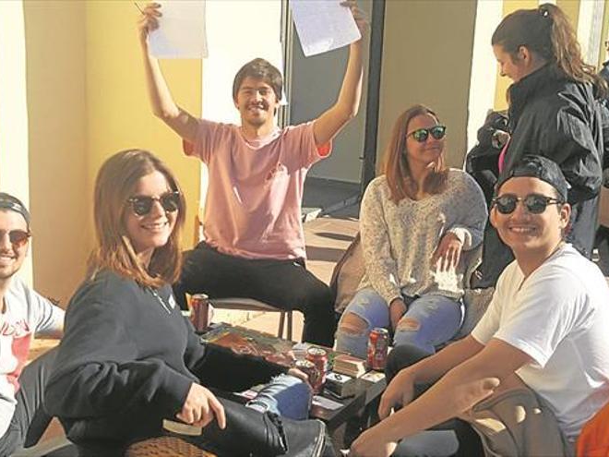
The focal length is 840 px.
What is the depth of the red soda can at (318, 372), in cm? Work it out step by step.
Opposite edges: (311, 347), (320, 391)
Real size ≈ 14.7 cm
Apparent size = √((320 − 311)² + (391 − 347)²) = 45 px
Distance = focal length × real size / apparent size = 840 × 14.7 / 45 = 274.4 cm
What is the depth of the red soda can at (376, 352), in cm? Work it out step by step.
Opposite edges: (380, 327), (376, 371)
Real size ≈ 15.0 cm
Apparent size = √((380 − 376)² + (371 − 327)²) = 44 px
Distance = focal length × real size / apparent size = 840 × 15.0 / 44 = 286.4 cm
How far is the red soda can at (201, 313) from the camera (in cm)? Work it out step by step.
Opposite edges: (201, 294), (199, 333)
Real size ≈ 15.0 cm
Apparent size = √((201 − 199)² + (333 − 294)²) = 39 px
Distance = focal length × real size / apparent size = 840 × 15.0 / 39 = 323.1 cm
